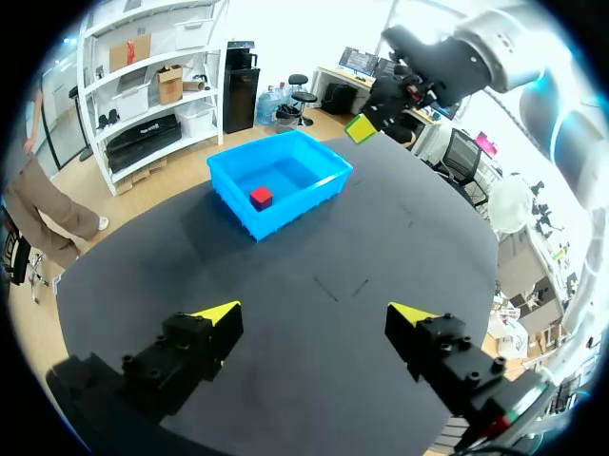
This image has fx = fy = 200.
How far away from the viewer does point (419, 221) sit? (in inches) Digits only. 17.4
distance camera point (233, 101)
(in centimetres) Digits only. 145.2
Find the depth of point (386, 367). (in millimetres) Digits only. 233
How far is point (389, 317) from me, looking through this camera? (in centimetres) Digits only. 10.3
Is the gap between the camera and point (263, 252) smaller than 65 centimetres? Yes
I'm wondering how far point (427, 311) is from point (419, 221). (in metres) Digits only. 0.226
